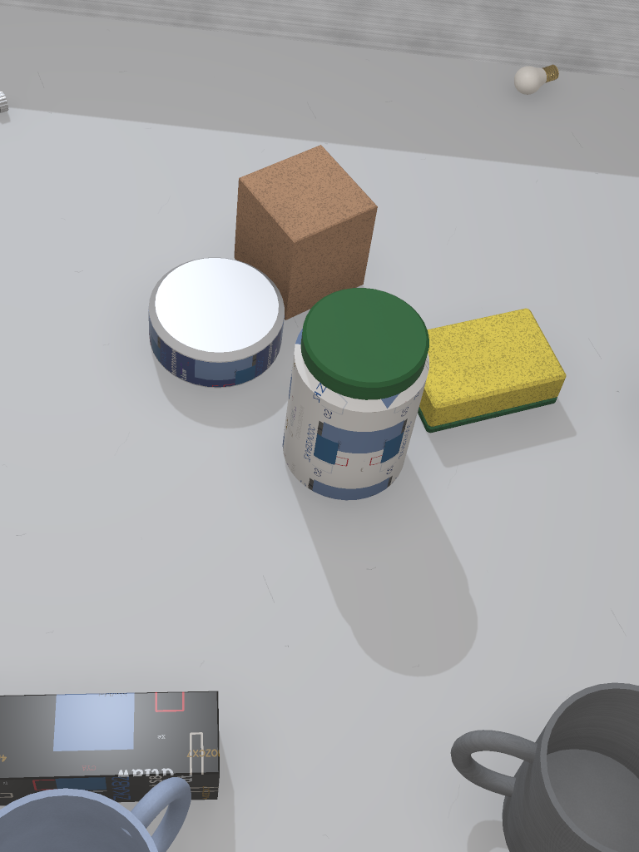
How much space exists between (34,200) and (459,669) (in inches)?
17.12

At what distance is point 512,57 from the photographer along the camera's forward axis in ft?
4.45

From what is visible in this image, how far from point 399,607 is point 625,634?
0.428 ft

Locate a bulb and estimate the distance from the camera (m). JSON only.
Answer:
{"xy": [534, 78], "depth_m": 0.981}

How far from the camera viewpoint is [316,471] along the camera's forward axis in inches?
29.37

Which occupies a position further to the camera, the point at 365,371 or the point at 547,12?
the point at 547,12

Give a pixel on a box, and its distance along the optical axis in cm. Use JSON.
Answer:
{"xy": [304, 227], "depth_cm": 79.1}

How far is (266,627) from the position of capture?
0.72 m

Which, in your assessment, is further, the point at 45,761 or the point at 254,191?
the point at 254,191

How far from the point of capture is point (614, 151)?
0.97 m

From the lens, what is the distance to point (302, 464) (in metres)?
0.75

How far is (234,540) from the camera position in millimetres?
747

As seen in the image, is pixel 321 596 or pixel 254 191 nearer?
pixel 321 596

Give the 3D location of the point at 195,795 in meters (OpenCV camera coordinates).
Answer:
(-0.063, 0.188, 0.652)

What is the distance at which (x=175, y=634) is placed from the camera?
0.71 metres

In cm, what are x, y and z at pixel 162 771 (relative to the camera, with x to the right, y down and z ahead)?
(-7.6, 16.8, 62.5)

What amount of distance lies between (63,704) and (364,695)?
0.535ft

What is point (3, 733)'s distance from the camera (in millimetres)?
629

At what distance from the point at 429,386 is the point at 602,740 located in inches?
9.25
